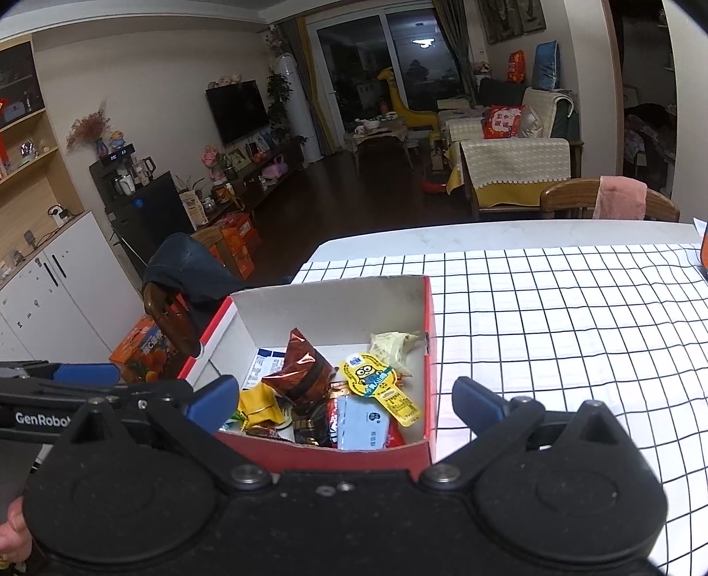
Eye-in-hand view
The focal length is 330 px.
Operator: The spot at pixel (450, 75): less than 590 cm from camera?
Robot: yes
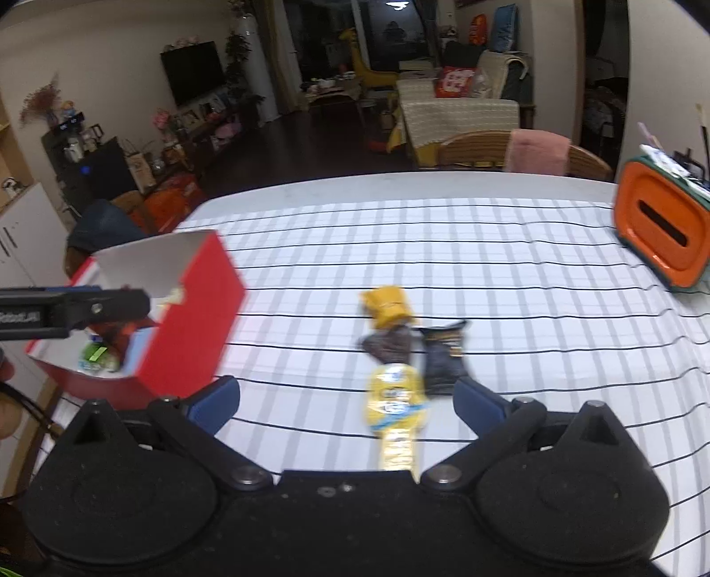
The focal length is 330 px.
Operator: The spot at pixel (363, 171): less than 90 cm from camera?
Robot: no
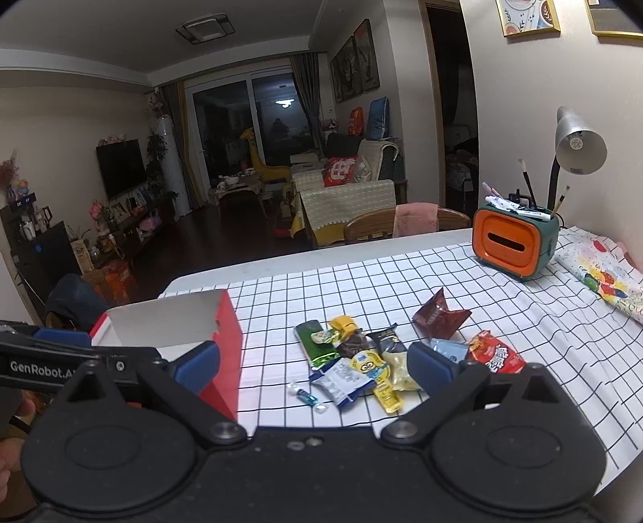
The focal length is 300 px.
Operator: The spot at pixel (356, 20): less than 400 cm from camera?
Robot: yes
